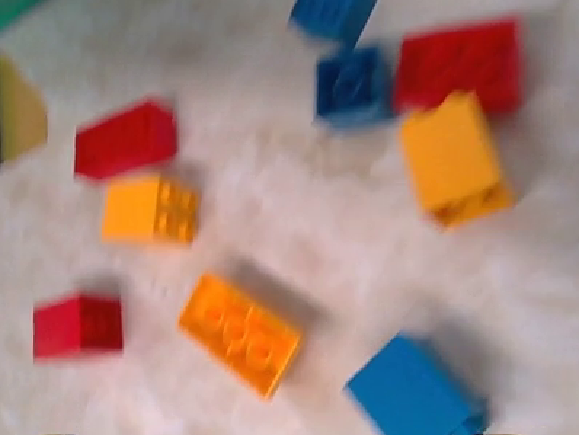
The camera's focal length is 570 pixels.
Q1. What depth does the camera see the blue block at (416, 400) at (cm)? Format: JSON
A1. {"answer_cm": 20.3}

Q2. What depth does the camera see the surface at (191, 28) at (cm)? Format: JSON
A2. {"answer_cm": 35.6}

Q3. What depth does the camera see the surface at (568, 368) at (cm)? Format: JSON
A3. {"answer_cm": 21.0}

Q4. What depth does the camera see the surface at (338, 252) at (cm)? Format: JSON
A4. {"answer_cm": 26.9}

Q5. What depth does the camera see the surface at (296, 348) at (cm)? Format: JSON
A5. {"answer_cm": 24.6}

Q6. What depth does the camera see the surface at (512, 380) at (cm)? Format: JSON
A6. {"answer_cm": 21.8}

